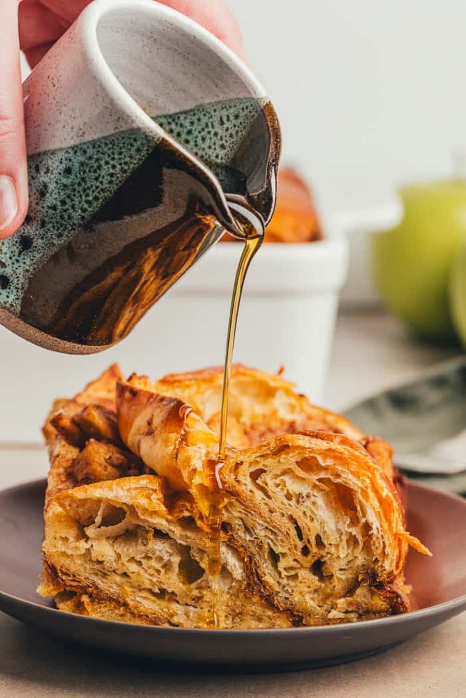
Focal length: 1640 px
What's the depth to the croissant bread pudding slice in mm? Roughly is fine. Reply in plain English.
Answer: Judging by eye, the croissant bread pudding slice is 425 millimeters from the camera.
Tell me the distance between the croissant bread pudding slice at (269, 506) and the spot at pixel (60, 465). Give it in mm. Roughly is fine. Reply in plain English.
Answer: Straight-line distance, the croissant bread pudding slice at (269, 506) to the spot at pixel (60, 465): 68 millimeters.
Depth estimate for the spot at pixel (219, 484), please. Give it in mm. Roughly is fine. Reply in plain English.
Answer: The spot at pixel (219, 484) appears at a camera distance of 426 millimeters.
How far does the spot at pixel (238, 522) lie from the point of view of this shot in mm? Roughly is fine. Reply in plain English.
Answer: The spot at pixel (238, 522) has a depth from the camera of 430 millimeters.
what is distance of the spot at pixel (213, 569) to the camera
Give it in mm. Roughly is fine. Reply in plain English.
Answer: The spot at pixel (213, 569) has a depth from the camera of 431 millimeters.
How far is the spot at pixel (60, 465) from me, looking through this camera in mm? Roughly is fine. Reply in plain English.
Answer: The spot at pixel (60, 465) lies at roughly 460 millimeters from the camera.
